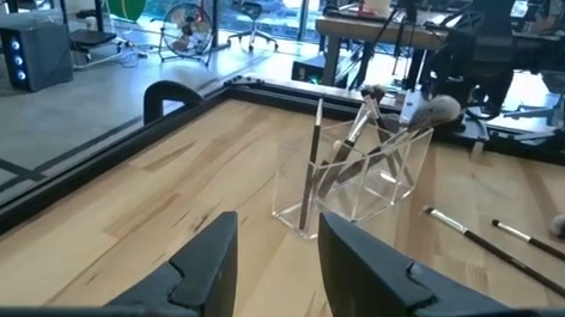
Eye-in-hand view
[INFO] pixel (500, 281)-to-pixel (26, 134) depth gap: 1983 mm.
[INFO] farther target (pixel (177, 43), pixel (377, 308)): Pixel (177, 43).
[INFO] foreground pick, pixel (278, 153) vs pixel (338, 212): Pixel (338, 212).
